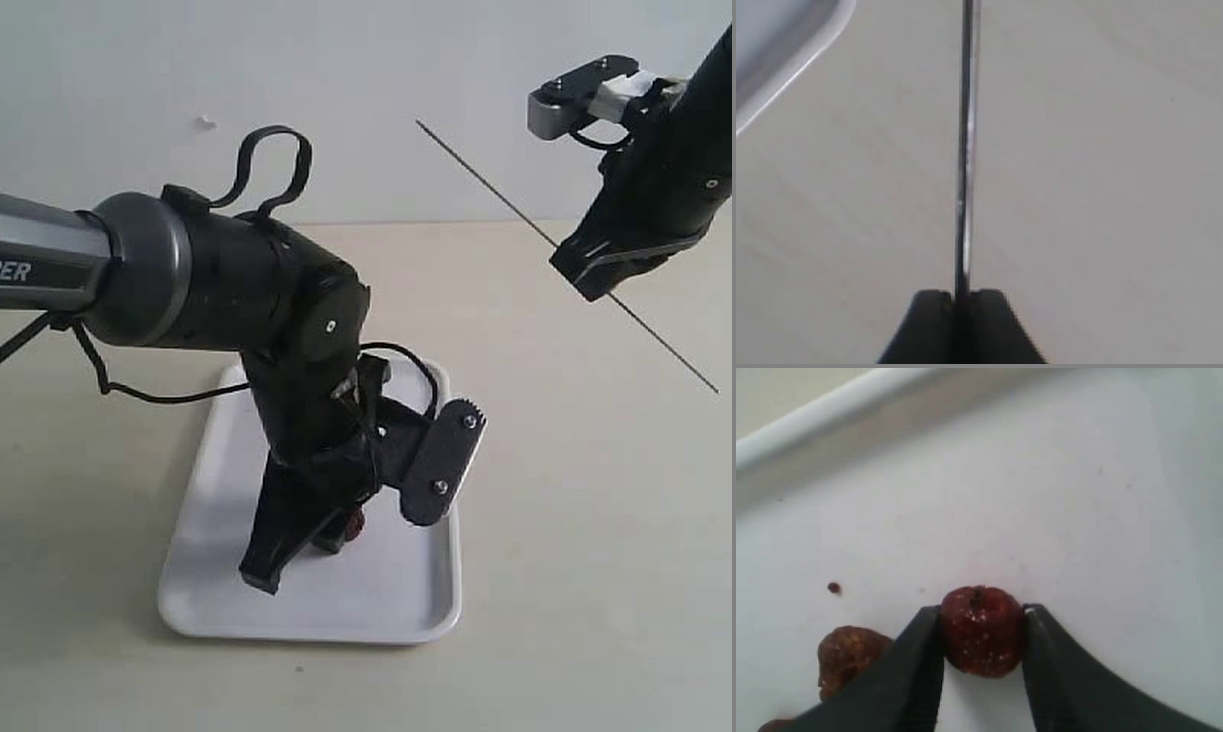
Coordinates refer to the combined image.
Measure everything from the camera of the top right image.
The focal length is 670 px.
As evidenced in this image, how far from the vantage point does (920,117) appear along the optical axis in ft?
0.833

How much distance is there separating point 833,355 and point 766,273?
39 millimetres

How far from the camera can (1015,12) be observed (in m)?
0.255

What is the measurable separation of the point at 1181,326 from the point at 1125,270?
0.095ft

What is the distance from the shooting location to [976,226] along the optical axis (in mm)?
255

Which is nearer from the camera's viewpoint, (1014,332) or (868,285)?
(1014,332)

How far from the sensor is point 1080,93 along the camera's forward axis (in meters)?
0.256

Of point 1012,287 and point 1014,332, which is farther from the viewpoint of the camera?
point 1012,287

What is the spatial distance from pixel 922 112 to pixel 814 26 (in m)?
0.051

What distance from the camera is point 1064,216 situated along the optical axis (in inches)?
10.08

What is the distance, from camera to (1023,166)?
0.255 m

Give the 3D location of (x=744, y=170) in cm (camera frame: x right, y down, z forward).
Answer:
(-8.9, -0.4, 25.1)

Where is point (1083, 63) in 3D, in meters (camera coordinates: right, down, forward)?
(0.040, -0.046, 0.256)

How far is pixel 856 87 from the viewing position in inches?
9.95

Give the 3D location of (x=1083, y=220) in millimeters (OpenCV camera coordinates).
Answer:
(39, 15, 256)

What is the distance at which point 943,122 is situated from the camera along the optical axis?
10.01 inches

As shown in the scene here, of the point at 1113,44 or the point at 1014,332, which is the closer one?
the point at 1014,332

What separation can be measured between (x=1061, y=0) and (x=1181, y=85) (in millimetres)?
56

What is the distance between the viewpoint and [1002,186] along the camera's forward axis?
255 millimetres

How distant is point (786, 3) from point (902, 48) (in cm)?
4.7

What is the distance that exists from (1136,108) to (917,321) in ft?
0.578
